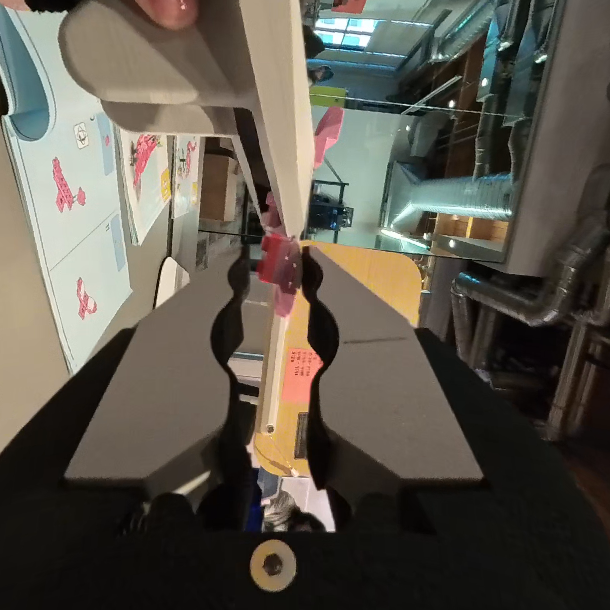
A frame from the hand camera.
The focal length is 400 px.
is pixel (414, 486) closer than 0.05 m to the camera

No.

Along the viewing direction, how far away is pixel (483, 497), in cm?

That's 6.5 cm.

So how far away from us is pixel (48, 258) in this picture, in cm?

About 26.0 cm.

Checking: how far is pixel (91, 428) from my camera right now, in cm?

Roughly 7.1 cm.

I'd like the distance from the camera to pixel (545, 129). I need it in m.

That's 2.729 m.

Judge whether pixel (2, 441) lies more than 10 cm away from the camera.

Yes.

